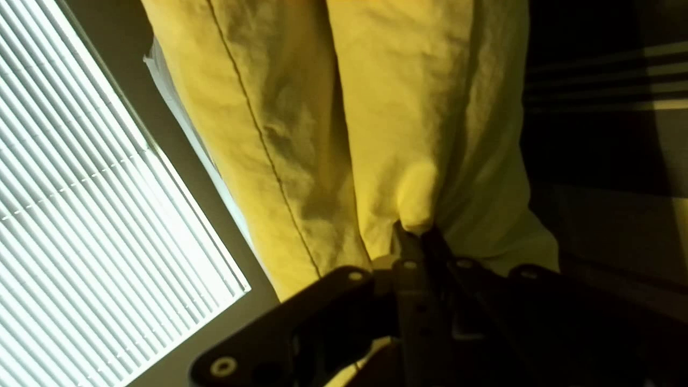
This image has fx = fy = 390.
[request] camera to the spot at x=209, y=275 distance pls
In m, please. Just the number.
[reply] 2.18
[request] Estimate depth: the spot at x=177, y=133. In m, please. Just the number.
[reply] 1.97
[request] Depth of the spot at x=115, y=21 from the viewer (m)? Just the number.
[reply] 1.78
